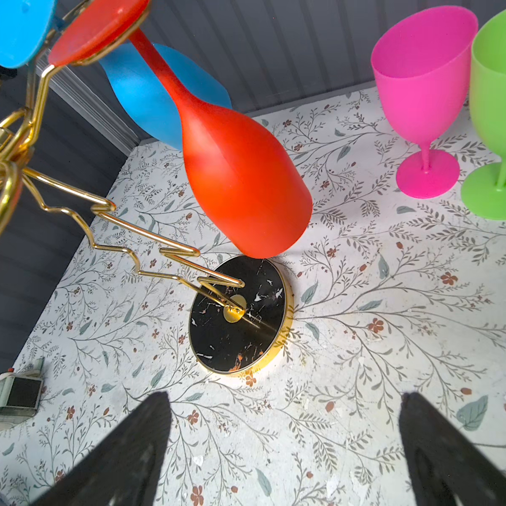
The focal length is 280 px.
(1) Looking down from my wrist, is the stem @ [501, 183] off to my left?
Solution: Nope.
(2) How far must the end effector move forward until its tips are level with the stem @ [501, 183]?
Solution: 24.4 centimetres.
